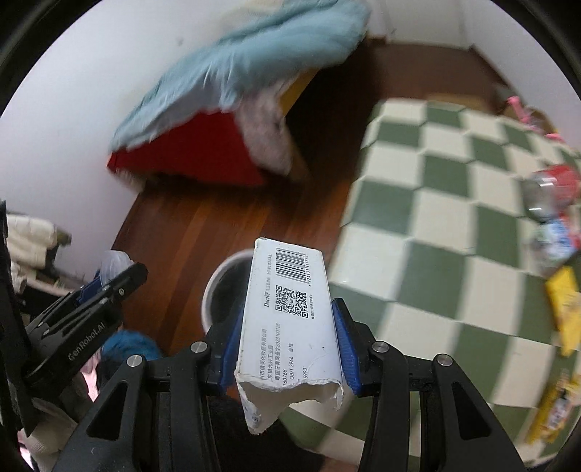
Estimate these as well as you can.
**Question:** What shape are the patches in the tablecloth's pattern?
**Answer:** They are squares, laid out like a checkerboard.

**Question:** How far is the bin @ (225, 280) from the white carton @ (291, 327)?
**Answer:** about 0.498 meters

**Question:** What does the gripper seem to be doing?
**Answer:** It seems to be holding a piece of white packaging, perhaps to throw it away.

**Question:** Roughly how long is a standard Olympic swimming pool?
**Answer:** An Olympic swimming pool is 50 metres long.

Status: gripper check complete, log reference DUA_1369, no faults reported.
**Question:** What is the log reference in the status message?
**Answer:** DUA_1369

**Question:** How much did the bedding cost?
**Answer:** Can't tell from the photo.

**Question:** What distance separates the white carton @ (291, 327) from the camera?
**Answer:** about 0.093 meters

